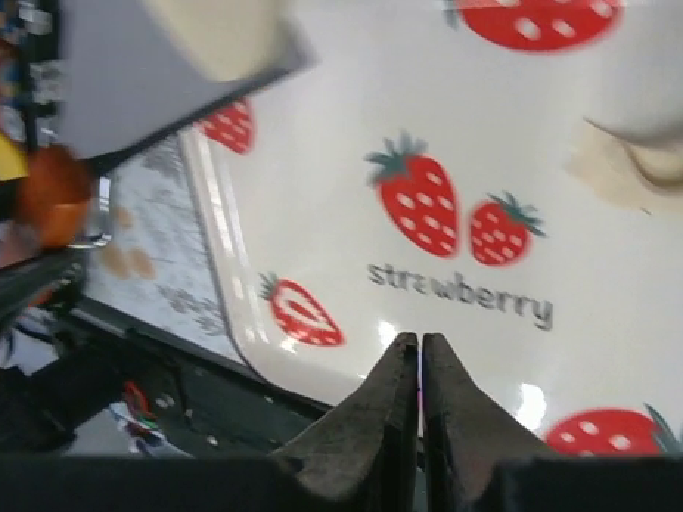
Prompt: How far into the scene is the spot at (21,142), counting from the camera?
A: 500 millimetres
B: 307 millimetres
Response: A

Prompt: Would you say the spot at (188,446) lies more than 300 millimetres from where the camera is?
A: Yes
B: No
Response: A

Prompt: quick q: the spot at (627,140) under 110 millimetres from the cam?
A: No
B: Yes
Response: A

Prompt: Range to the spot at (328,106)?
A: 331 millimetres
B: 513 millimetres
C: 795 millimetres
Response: A

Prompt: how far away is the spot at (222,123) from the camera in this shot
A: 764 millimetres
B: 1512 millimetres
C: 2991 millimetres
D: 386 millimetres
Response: D

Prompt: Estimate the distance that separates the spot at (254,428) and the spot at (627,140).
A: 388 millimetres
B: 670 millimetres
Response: A

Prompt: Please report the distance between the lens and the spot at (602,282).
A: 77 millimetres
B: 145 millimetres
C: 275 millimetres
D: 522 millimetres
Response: C

